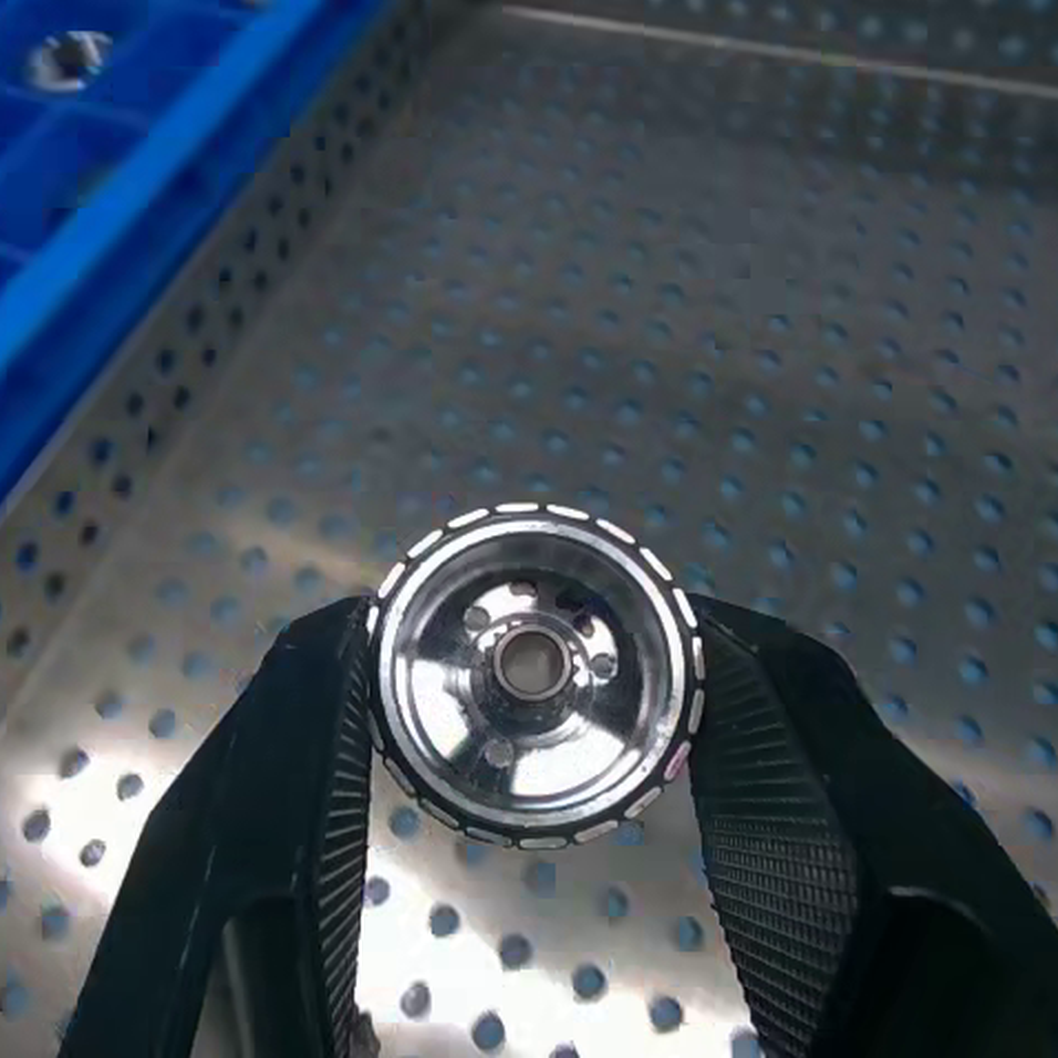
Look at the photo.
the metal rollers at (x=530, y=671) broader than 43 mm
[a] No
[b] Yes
a
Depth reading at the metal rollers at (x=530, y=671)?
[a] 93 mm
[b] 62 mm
a
